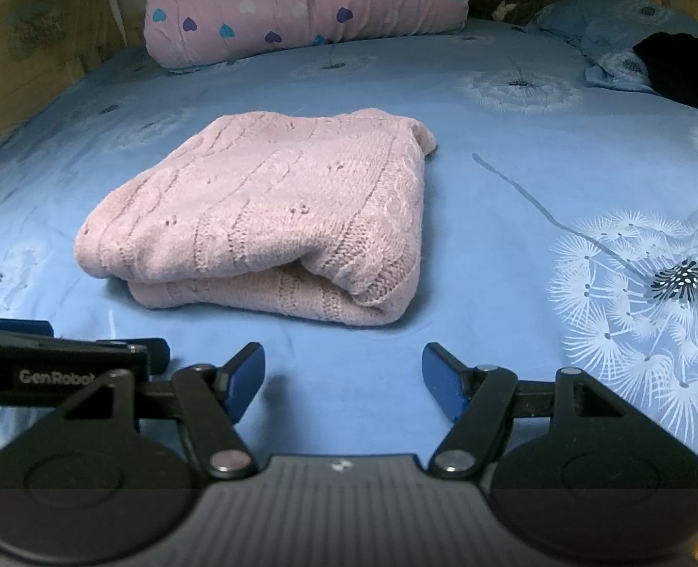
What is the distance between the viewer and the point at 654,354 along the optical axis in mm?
138

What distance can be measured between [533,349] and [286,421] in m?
0.118

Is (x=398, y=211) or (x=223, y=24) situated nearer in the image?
(x=398, y=211)

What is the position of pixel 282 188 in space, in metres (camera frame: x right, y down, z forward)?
(-0.035, -0.049, 0.193)

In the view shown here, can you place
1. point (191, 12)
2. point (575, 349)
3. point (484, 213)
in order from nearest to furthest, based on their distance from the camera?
point (575, 349)
point (484, 213)
point (191, 12)

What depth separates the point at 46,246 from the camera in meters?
0.322

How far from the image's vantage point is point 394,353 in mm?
179

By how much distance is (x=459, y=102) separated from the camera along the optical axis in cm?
40.5

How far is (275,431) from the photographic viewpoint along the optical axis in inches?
6.24

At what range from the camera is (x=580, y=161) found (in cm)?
28.2

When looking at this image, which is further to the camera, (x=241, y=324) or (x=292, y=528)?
(x=241, y=324)

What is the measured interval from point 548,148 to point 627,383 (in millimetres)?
248

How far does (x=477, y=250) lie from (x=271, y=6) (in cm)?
84.8

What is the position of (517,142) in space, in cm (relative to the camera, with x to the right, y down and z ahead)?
(15.9, -13.1, 31.8)

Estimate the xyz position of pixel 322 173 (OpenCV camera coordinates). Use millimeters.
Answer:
(-14, -60, 201)

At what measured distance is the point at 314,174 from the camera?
201 mm

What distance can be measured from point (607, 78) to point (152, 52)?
1.088 m

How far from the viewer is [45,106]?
0.958 meters

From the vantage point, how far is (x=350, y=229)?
16.3 centimetres

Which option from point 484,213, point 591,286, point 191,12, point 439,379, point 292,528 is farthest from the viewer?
point 191,12

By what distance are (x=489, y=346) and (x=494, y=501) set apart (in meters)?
0.133

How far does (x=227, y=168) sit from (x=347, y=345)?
0.140 meters

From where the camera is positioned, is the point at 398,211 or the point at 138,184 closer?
the point at 398,211
